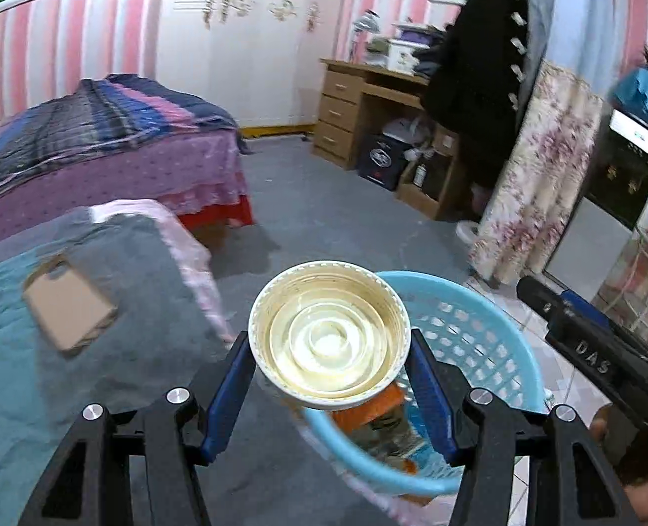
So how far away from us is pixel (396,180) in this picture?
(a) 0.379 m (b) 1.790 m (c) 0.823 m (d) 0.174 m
(b) 1.790 m
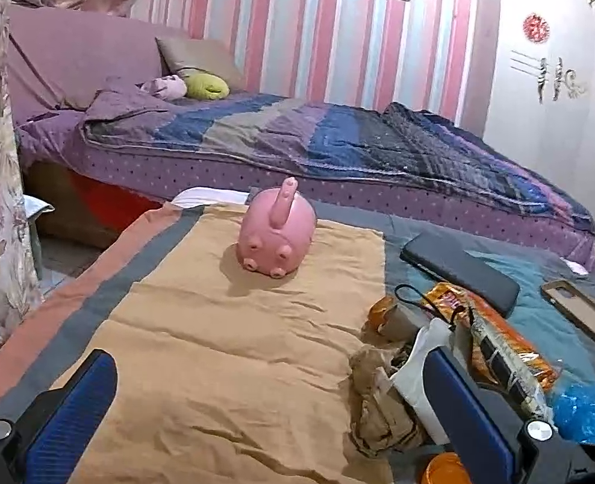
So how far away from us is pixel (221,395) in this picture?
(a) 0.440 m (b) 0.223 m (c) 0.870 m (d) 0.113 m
(b) 0.223 m
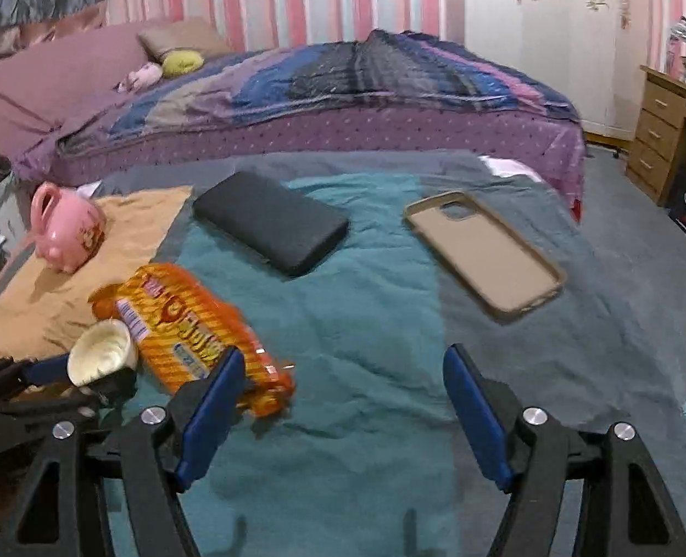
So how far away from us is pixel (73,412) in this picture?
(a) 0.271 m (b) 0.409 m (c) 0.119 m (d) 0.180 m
(c) 0.119 m
